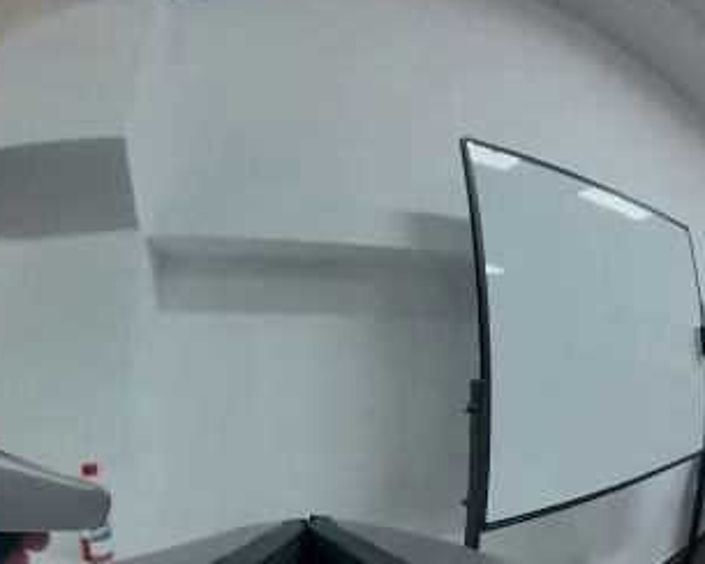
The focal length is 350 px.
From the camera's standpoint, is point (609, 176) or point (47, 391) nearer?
point (47, 391)

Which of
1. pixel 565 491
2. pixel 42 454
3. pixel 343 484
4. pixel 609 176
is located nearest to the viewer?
pixel 42 454

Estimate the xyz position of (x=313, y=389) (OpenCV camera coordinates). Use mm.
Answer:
(-99, 276, 861)

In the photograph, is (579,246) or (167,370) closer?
(167,370)

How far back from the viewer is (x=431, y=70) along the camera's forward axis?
110.0 cm

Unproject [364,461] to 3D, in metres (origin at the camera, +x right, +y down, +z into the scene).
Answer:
(0.040, 0.474, 0.850)

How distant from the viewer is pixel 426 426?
92.7 cm

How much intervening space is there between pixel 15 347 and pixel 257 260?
0.618m

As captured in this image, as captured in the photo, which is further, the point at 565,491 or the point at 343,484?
the point at 343,484

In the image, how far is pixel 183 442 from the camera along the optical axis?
28.68 inches

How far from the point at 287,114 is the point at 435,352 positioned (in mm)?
767

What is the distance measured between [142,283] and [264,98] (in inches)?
22.48

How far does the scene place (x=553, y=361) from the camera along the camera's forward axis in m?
0.738

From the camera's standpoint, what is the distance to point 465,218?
964mm

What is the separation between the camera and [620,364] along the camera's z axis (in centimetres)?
81.7

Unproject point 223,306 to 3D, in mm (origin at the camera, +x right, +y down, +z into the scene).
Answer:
(-329, 57, 846)

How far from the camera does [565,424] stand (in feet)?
2.334

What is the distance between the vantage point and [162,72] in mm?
757

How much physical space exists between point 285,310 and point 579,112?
1463mm

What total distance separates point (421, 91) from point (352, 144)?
35.0 centimetres

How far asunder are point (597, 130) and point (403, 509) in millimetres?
1658

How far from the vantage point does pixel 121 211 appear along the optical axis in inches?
24.91

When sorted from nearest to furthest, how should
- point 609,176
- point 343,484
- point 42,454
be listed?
1. point 42,454
2. point 343,484
3. point 609,176
